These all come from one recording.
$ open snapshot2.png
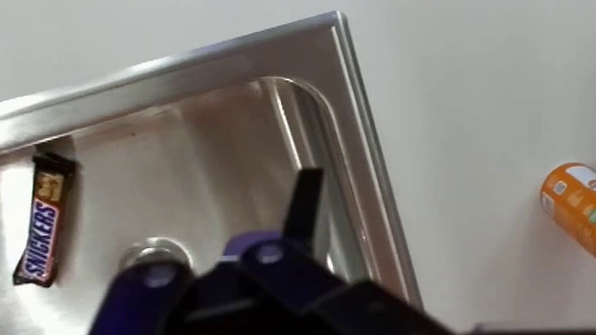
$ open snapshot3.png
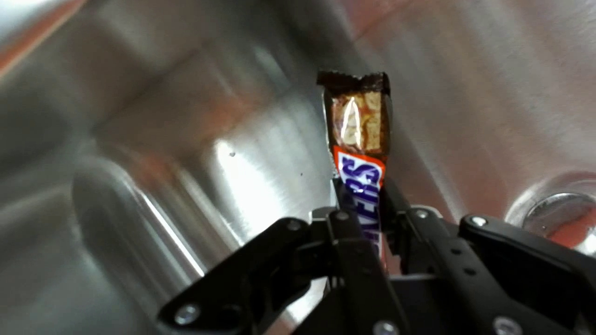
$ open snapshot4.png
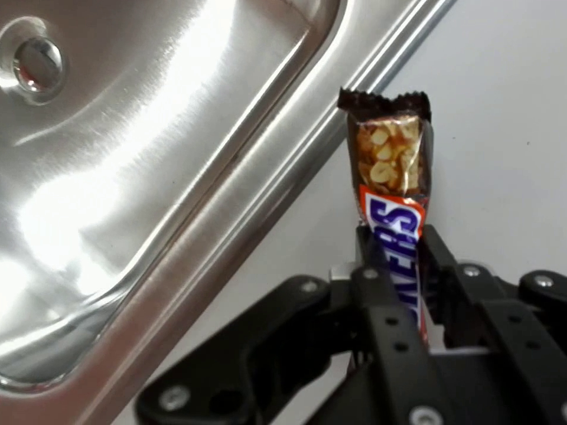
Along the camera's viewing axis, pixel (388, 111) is 14.8 cm out.
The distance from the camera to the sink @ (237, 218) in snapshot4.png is 21.2 cm.
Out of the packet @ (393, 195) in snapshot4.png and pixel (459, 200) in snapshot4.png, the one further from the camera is pixel (459, 200) in snapshot4.png.
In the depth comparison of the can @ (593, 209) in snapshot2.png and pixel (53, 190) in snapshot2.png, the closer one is the can @ (593, 209) in snapshot2.png.
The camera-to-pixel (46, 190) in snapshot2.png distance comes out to 60.1 cm.
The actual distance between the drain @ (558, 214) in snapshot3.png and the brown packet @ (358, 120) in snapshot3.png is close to 13.1 cm.
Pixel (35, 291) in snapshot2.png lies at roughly 65.9 cm from the camera.
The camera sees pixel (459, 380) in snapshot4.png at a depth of 8.4 cm.
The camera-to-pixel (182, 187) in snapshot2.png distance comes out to 63.5 cm.
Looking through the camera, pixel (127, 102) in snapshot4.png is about 34.2 cm away.
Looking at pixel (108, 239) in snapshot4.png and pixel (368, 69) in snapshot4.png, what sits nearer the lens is pixel (368, 69) in snapshot4.png.
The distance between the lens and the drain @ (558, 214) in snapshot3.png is 18.6 cm.
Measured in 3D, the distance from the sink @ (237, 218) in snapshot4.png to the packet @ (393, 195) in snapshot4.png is 8.8 cm.
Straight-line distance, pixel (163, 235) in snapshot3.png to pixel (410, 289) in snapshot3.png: 13.9 cm.
